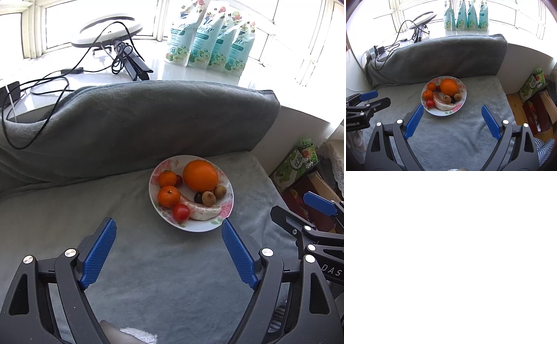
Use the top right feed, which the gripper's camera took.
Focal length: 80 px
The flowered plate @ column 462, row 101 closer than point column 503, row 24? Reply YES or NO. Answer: YES.
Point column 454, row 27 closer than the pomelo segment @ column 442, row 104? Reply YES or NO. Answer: NO.
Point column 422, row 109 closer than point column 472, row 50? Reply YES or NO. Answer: YES.
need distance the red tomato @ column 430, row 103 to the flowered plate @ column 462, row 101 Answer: 4.4 inches.
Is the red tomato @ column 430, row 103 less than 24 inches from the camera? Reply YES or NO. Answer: YES.
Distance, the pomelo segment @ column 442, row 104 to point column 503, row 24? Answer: 42.7 inches.
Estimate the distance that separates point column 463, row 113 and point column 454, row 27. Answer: 16.4 inches.
